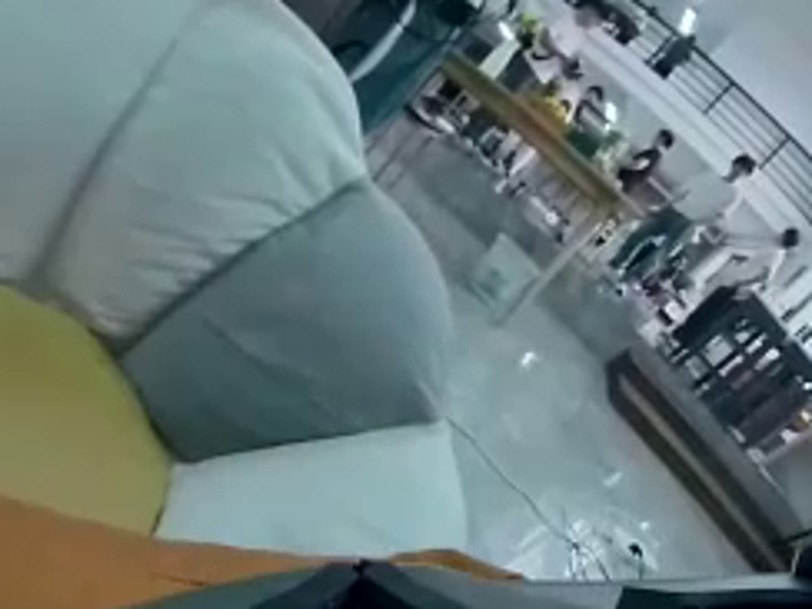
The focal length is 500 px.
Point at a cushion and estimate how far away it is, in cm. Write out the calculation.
Pixel: (321, 334)
Edge pixels: (243, 254), (349, 434)
Span in pixels = sqrt((349 - 243)**2 + (434 - 254)**2) = 209 px
True span ~ 19.6 cm
Distance from the camera = focal length * true span / span in pixels = 500 * 19.6 / 209 = 46.9 cm
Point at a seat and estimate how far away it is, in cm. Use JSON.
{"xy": [41, 94], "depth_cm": 37.9}
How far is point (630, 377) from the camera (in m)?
2.622
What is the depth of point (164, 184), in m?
0.433
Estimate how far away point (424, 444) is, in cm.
45.8
